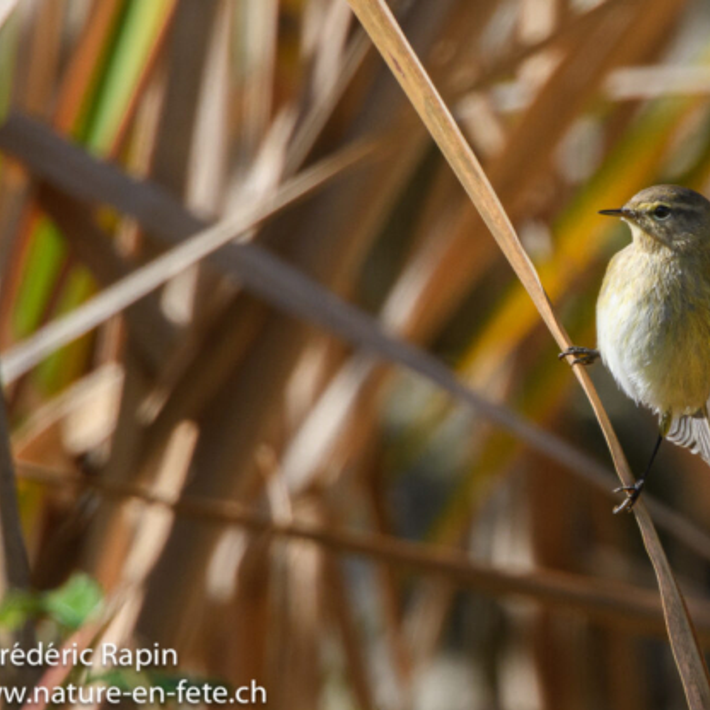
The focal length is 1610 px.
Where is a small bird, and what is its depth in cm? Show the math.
Pixel: (666, 318)
Edges: (632, 506), (663, 185)
Span in pixels = sqrt((663 - 632)^2 + (506 - 185)^2) = 322 px
Real span: about 9.3 cm
Depth = focal length * real span / span in pixels = 1610 * 9.3 / 322 = 46.5 cm
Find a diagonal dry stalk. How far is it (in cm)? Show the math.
Pixel: (169, 267)
Edges: (2, 369), (367, 144)
Span in pixels = sqrt((367 - 2)^2 + (369 - 144)^2) = 429 px
Real span: about 11.7 cm
Depth = focal length * real span / span in pixels = 1610 * 11.7 / 429 = 43.9 cm
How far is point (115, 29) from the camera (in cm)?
53.1
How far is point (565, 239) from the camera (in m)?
0.597
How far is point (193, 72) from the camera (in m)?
0.503
